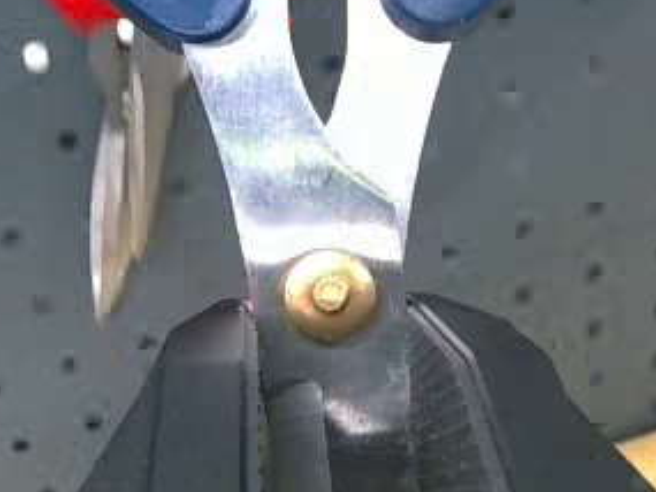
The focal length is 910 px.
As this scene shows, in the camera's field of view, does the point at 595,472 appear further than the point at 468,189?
No

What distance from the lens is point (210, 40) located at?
0.10 metres

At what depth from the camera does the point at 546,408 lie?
7.9cm

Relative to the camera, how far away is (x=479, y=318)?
3.73 inches

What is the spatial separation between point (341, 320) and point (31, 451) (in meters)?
0.22

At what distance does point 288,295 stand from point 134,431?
0.088 feet

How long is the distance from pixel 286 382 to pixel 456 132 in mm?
169

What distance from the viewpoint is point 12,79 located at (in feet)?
0.71

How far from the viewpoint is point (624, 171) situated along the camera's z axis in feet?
0.92

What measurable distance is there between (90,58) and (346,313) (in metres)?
0.14

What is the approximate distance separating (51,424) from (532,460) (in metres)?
0.24

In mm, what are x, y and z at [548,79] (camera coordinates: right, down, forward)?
(61, -46, 255)

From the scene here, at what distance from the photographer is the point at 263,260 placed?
0.10 metres

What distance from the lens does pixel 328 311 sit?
3.88 inches

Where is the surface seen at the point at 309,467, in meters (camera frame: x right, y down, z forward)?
(-0.002, 0.025, 0.102)

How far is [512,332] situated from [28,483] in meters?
0.24

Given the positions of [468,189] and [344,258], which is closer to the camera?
[344,258]

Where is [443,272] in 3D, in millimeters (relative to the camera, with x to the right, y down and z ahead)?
(35, 8, 283)

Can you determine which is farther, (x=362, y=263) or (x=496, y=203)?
(x=496, y=203)

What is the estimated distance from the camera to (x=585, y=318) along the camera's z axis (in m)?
0.31

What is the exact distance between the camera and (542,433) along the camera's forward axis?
7.6 cm

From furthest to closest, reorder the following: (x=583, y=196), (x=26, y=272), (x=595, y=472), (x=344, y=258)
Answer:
(x=583, y=196) > (x=26, y=272) > (x=344, y=258) > (x=595, y=472)

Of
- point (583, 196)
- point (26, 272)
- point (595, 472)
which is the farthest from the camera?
point (583, 196)
